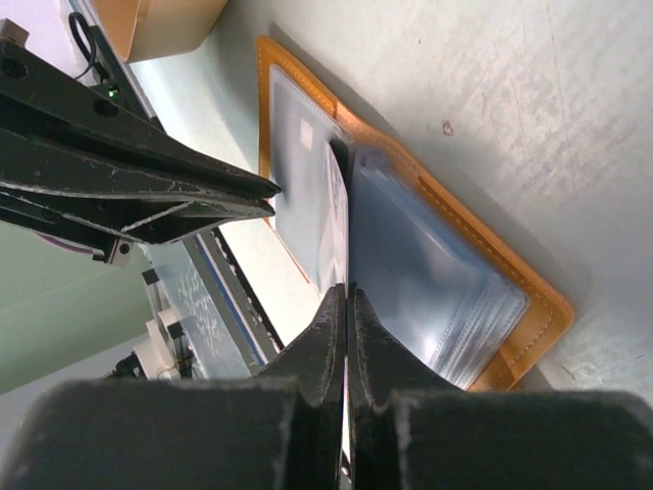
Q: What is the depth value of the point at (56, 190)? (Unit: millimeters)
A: 181 millimeters
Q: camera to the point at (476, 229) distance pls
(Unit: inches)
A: 4.8 inches
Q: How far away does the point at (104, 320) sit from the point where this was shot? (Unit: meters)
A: 1.859 meters
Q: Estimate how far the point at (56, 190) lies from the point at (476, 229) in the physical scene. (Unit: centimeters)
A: 16.2 centimeters
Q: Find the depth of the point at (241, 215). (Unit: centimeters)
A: 21.4 centimeters
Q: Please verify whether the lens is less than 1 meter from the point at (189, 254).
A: Yes
